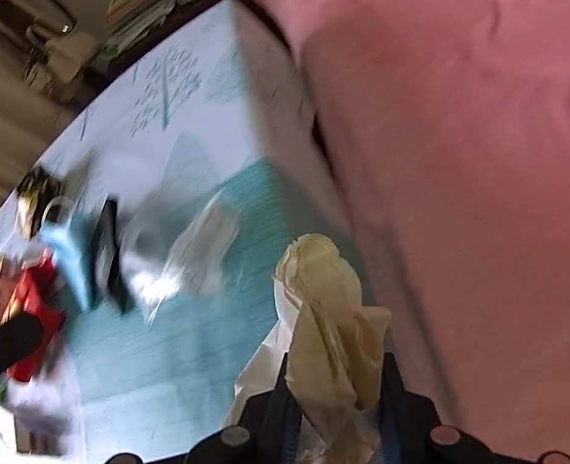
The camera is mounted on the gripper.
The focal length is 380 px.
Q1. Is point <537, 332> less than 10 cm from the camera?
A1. no

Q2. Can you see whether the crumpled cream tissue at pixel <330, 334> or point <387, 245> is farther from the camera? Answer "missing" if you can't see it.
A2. point <387, 245>

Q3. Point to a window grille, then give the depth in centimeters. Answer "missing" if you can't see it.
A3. missing

